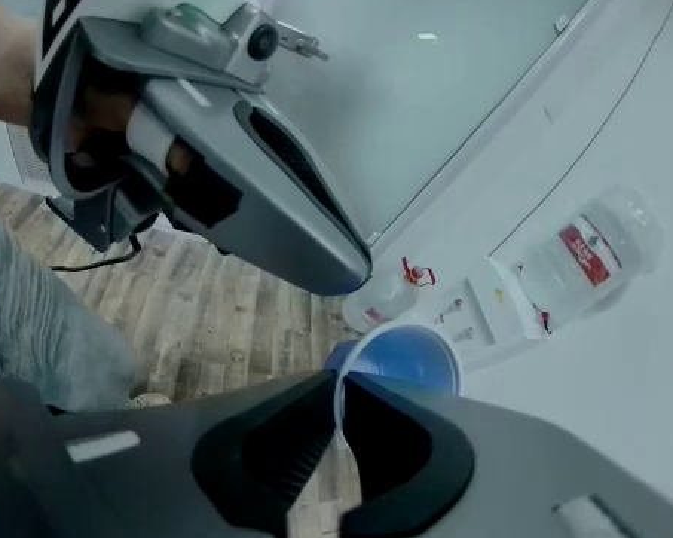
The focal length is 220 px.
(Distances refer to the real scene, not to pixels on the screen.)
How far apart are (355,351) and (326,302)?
3.918 ft

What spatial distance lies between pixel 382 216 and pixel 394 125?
0.46m

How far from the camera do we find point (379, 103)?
0.73m

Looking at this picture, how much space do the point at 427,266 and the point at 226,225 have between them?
1246mm

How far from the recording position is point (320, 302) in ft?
4.17

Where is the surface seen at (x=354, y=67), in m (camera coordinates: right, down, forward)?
(0.062, -0.721, 0.634)

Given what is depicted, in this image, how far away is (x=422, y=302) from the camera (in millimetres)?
888

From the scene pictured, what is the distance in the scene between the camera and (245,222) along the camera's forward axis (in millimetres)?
64

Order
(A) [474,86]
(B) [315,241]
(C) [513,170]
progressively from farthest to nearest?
(C) [513,170] > (A) [474,86] > (B) [315,241]

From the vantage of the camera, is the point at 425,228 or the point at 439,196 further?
the point at 425,228

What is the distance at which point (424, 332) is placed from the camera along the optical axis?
4.80 inches

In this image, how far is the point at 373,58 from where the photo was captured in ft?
1.99

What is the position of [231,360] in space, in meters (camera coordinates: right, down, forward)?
(-0.444, 0.386, 0.858)

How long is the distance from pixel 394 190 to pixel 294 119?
0.55 metres

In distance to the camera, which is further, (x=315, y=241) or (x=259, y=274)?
(x=259, y=274)

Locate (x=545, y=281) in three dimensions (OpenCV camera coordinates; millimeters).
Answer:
(606, 40, 504)

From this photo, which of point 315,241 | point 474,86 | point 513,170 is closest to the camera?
point 315,241

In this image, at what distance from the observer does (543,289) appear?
518 millimetres

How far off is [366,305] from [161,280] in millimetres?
995

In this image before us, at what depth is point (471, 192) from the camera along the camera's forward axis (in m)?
0.95

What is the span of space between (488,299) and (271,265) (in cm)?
73.7

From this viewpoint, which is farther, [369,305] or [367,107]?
[369,305]

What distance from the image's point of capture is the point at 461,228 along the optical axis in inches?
41.10
